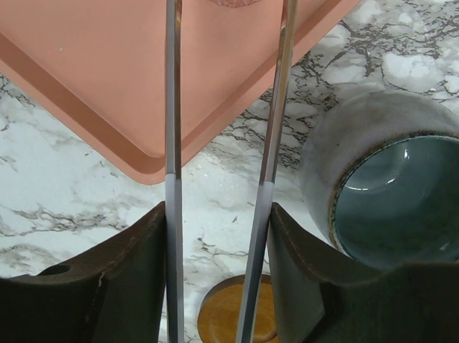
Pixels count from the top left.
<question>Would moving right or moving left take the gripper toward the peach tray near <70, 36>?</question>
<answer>Left.</answer>
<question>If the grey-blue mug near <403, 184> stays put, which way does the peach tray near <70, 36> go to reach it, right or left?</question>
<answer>Right.</answer>
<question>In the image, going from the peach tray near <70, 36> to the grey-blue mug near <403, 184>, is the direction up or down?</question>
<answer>Down.</answer>
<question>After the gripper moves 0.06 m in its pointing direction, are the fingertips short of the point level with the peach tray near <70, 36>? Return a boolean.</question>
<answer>True</answer>
